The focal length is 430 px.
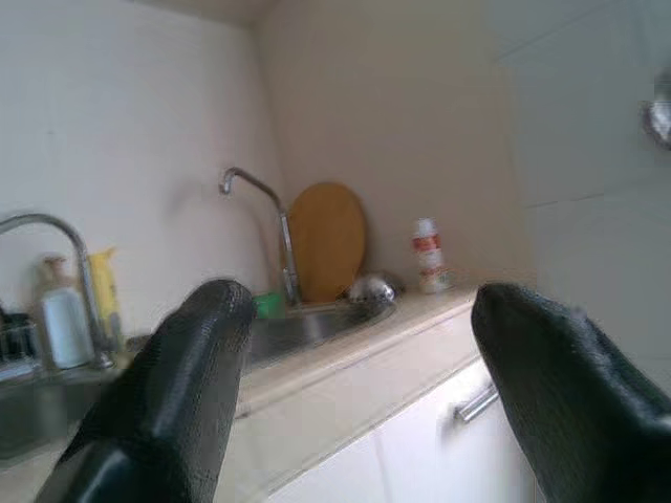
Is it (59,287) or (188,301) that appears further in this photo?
(59,287)

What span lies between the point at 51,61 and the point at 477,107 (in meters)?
0.82

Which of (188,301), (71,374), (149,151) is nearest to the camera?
(188,301)

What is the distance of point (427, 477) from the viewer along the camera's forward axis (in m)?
0.52

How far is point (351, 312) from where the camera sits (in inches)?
32.57

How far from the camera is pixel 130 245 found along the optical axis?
34.09 inches

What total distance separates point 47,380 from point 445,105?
83.5cm

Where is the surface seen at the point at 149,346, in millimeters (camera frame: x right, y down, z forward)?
(-31, 15, 70)

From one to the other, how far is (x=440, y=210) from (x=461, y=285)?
0.15m

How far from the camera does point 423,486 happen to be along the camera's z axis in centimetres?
51.4

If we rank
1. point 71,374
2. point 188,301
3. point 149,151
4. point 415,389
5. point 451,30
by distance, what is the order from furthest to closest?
point 149,151 → point 451,30 → point 71,374 → point 415,389 → point 188,301

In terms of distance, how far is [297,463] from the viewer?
391mm

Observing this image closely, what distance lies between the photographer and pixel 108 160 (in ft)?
2.83

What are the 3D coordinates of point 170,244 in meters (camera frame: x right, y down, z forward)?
(-0.361, -0.016, 0.920)

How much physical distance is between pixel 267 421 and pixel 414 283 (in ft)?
1.86

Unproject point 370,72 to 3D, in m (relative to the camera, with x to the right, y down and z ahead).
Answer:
(0.069, -0.383, 0.910)

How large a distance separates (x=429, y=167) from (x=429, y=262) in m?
0.20

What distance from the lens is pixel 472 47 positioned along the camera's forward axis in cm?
79.2

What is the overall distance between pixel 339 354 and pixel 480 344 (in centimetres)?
36.2

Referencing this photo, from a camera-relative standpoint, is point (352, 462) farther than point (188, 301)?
Yes

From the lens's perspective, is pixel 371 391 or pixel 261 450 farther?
pixel 371 391

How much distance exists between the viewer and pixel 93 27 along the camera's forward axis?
34.89 inches

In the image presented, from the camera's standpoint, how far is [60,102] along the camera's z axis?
82.9 centimetres
